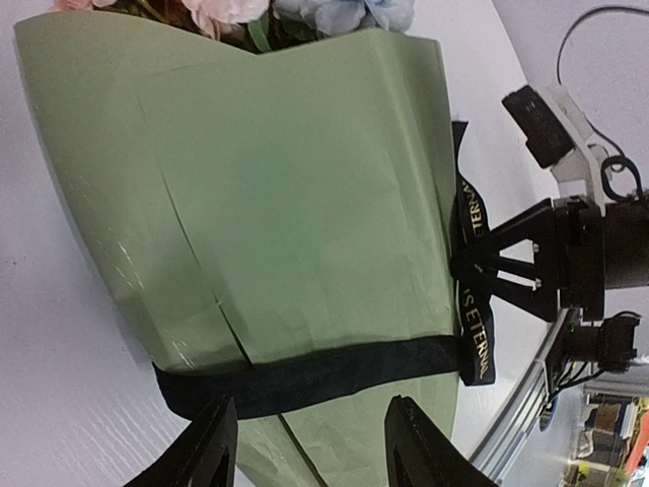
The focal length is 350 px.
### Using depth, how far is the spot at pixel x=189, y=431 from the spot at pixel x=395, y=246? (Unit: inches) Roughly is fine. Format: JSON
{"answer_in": 6}

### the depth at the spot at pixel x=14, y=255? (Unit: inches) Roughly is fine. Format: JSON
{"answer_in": 5}

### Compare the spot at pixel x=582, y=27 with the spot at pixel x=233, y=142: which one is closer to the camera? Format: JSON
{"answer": "spot at pixel x=233, y=142"}

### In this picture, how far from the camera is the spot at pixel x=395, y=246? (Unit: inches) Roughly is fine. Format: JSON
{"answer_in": 7}

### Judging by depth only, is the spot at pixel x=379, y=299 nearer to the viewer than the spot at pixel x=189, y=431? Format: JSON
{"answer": false}

